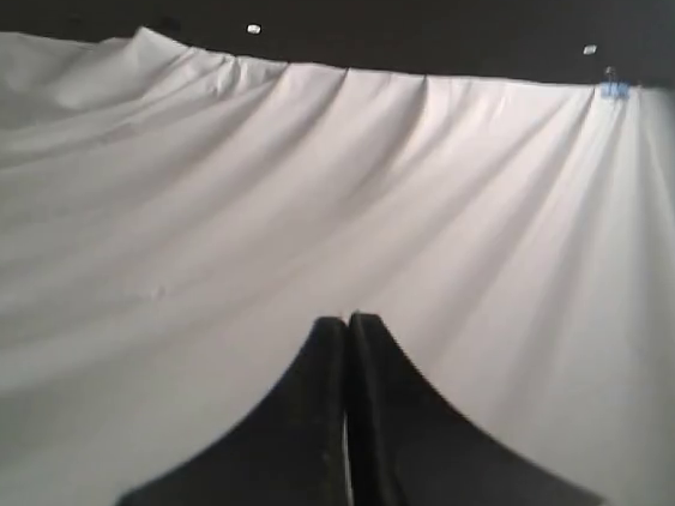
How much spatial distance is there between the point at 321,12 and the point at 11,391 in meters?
0.825

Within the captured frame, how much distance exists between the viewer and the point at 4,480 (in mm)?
776

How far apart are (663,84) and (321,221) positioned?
0.740m

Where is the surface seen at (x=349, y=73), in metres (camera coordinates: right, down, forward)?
(0.021, -0.316, 1.026)

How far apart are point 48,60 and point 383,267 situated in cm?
66.9

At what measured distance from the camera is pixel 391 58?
3.672 ft

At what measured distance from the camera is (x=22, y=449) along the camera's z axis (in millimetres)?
786

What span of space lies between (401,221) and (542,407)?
1.154 feet

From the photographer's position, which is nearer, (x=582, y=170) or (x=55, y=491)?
(x=55, y=491)

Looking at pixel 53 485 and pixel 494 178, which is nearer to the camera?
pixel 53 485

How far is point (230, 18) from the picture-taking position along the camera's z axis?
43.08 inches

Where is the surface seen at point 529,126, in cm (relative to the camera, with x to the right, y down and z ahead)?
(34.2, -22.6, 104.3)

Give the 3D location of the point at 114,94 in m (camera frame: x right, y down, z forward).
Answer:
(-0.371, -0.265, 0.981)

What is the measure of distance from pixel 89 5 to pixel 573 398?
1.066 metres

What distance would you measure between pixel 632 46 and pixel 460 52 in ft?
1.130

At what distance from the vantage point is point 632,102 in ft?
3.589

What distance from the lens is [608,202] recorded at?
1022 millimetres

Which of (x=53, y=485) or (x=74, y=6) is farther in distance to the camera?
(x=74, y=6)

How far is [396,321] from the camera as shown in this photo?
900 mm

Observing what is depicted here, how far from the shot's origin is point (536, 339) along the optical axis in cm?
93.1

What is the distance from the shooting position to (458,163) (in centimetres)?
99.5
